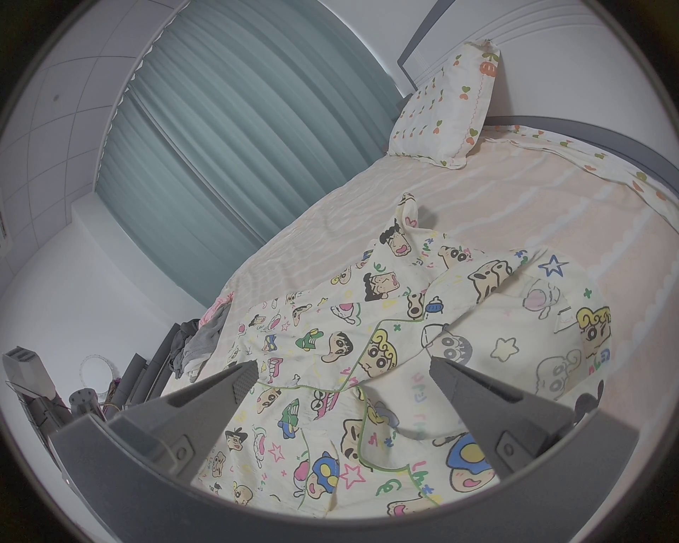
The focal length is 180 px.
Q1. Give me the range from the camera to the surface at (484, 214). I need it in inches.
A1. 8.6 inches.

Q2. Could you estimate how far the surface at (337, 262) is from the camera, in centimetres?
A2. 39.7 centimetres.

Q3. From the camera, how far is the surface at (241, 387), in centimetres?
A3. 7.4 centimetres.

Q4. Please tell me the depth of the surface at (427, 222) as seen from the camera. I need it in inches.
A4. 11.1 inches.

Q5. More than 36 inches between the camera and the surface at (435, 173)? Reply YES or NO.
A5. NO.

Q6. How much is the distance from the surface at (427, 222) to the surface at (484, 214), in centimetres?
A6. 9.3 centimetres.

